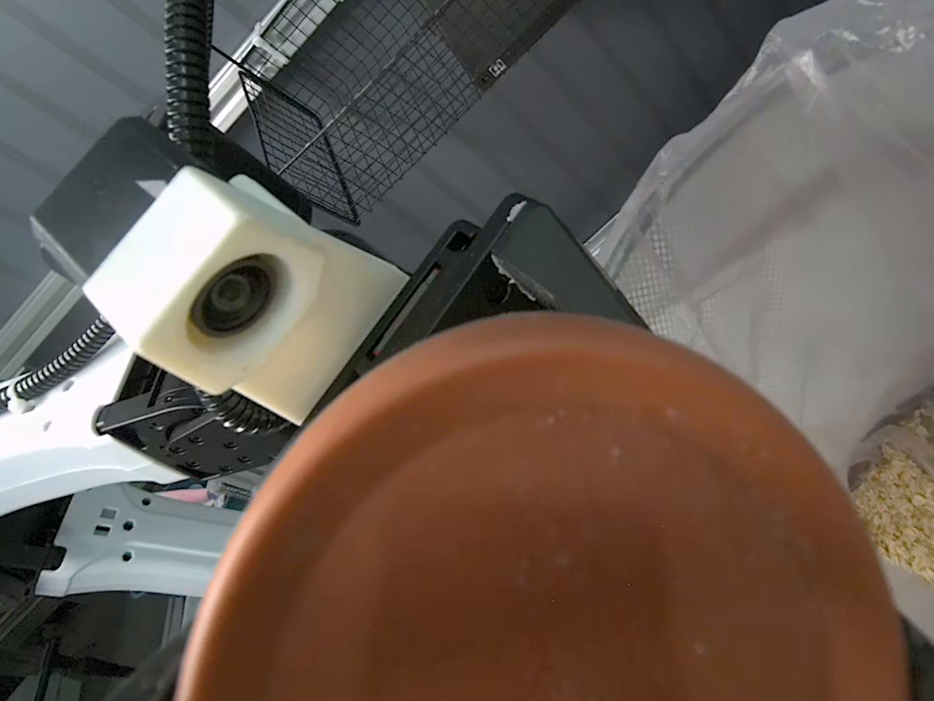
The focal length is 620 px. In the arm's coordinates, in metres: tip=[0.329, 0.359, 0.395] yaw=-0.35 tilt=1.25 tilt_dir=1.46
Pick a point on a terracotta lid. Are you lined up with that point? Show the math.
Terracotta lid: at (550, 604)
Spot straight below the gripper: (560, 619)
Gap right in the picture ~ 0.016 m
Gap up in the picture ~ -0.005 m (as if seen from straight overhead; perspective puts the point's pixel above the landing spot)
Picture right, in the arm's axes = (cos(yaw), sin(yaw)) = (cos(-0.35), sin(-0.35)) = (0.939, -0.343)
Picture up, in the arm's axes = (-sin(yaw), cos(yaw)) = (0.343, 0.939)
Move = gap right * picture right + gap up * picture up = 0.016 * (0.939, -0.343) + (-0.005) * (0.343, 0.939) = (0.013, -0.010) m
Target = tip + move = (0.329, 0.359) + (0.013, -0.010) = (0.342, 0.349) m
Distance to move = sqrt(0.013**2 + (-0.010)**2) = 0.016 m
Lined up (within 0.02 m)? 0.016 < 0.02, so yes
